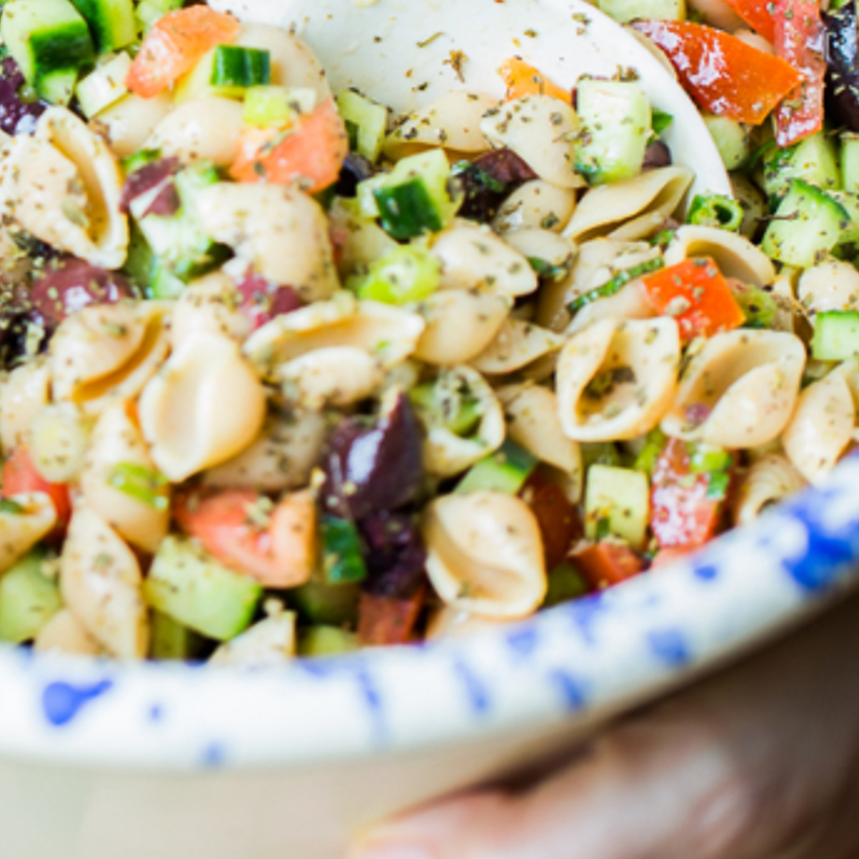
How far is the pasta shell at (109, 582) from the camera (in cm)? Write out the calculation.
Edge pixels: (88, 505), (109, 654)
True size ≈ 2.1 cm
Size in pixels = √((109 − 88)² + (654 − 505)²) = 150 px
Focal length ≈ 4010 px
Depth = focal length × true size ÷ size in pixels = 4010 × 2.1 ÷ 150 = 56.1 cm
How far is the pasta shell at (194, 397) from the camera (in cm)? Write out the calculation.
Edge pixels: (143, 435), (254, 371)
True size ≈ 1.8 cm
Size in pixels = √((254 − 143)² + (435 − 371)²) = 128 px
Depth = focal length × true size ÷ size in pixels = 4010 × 1.8 ÷ 128 = 56.4 cm
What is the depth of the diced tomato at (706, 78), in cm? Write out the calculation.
Edge pixels: (631, 23), (796, 93)
True size ≈ 2.8 cm
Size in pixels = √((796 − 631)² + (93 − 23)²) = 179 px
Depth = focal length × true size ÷ size in pixels = 4010 × 2.8 ÷ 179 = 62.7 cm
